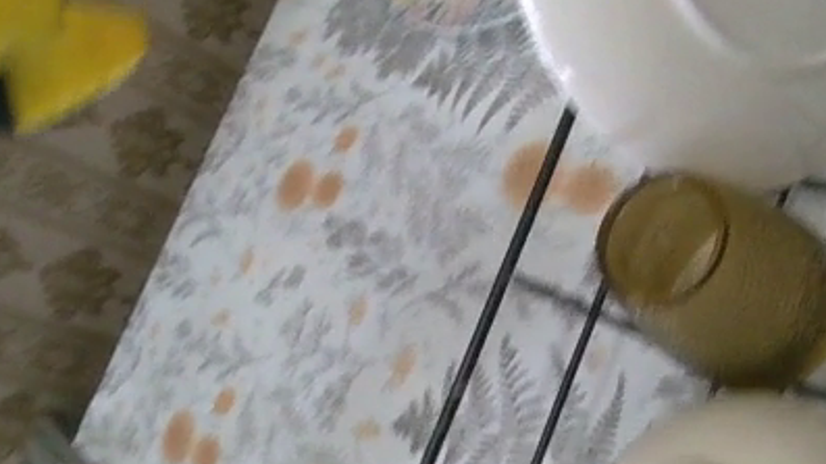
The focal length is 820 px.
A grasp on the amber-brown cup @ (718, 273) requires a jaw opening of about 5.9cm.
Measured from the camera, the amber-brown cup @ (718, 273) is 25.3cm away.
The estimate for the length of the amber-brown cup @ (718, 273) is 9.3cm.
